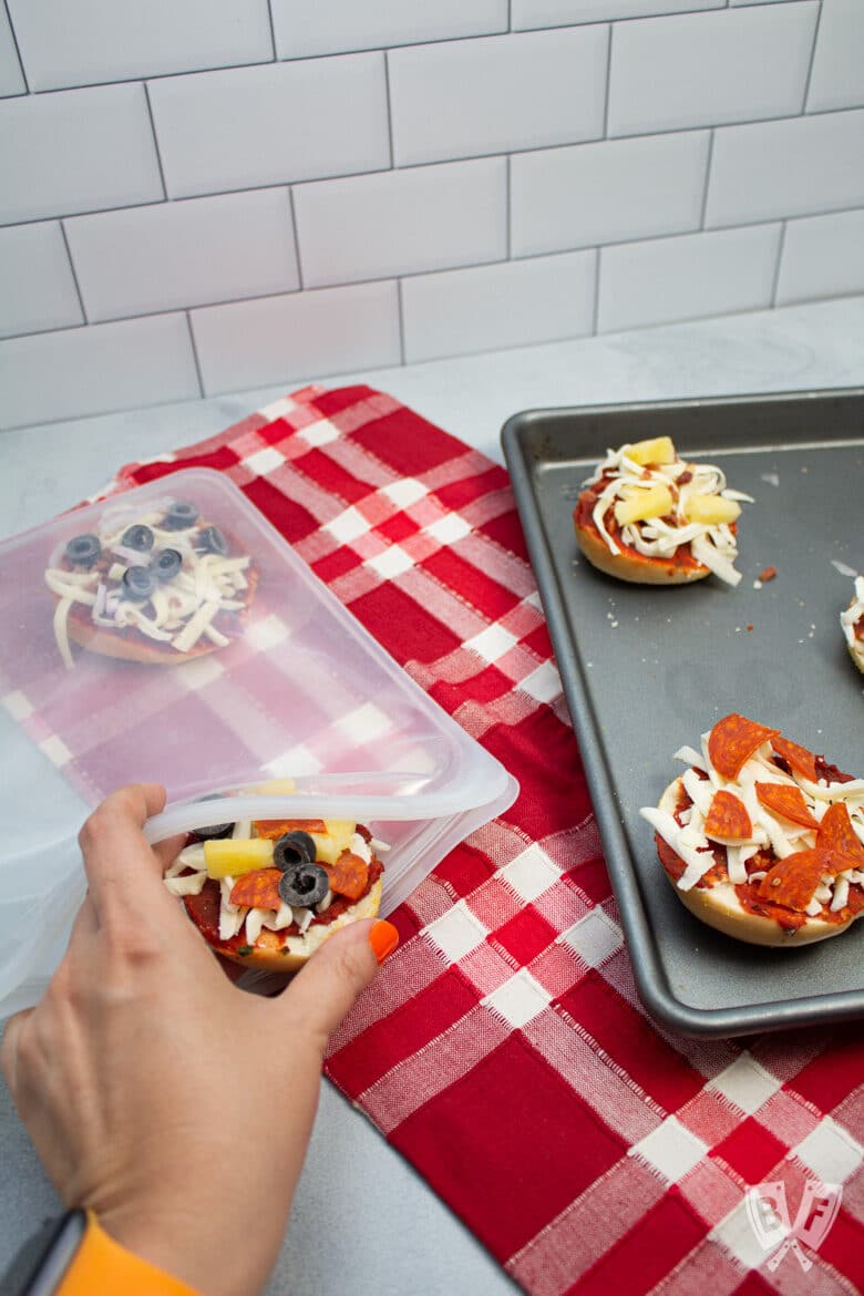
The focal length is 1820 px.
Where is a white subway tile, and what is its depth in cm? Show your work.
Position in the image: (273, 123)
Endpoints: (158, 139), (387, 108)
Span in pixels = √((387 - 158)² + (139 - 108)²) = 231 px
Real span ≈ 12.9 cm
Distance from the camera = focal length × real span / span in pixels = 1820 × 12.9 / 231 = 101.6 cm
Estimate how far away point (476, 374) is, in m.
1.159
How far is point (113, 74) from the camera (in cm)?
97.6
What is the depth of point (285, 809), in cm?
76.2
